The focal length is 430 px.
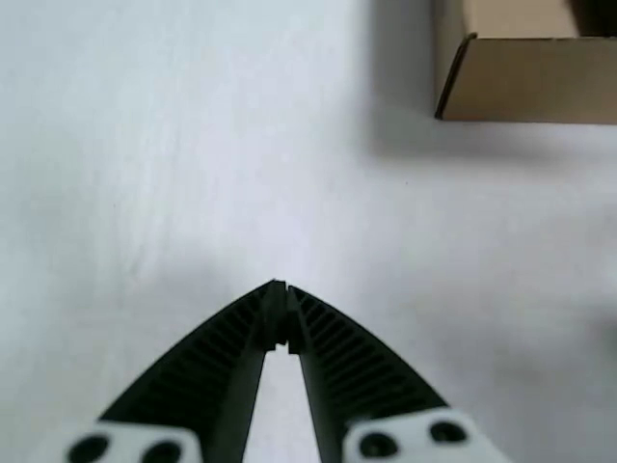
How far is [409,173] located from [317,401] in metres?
0.126

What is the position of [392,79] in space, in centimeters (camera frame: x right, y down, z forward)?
(4.0, -7.3, 21.0)

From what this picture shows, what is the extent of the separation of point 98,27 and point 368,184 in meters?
0.170

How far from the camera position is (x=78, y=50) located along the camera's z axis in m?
0.229

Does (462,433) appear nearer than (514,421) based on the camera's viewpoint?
Yes

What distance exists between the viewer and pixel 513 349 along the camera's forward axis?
165 mm

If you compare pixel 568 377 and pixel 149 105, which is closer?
pixel 568 377

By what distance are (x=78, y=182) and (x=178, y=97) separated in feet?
0.203

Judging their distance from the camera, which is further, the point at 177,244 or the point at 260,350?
the point at 177,244

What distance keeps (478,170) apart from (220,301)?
0.124m

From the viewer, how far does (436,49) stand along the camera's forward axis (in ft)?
0.671

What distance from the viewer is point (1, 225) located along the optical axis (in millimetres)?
197

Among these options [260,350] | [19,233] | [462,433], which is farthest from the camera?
[19,233]

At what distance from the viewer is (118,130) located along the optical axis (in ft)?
0.691

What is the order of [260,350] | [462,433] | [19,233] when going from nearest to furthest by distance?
[462,433] → [260,350] → [19,233]

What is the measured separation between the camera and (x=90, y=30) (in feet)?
0.766

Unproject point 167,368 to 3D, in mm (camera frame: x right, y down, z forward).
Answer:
(-31, 30, 94)

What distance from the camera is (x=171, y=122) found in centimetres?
21.0

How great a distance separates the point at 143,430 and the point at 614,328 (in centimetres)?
17.0

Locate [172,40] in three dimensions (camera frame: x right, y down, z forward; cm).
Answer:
(-7.1, -9.9, 22.7)

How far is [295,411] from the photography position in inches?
6.43

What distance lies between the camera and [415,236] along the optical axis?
183 mm

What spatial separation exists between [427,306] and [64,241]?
0.158 metres
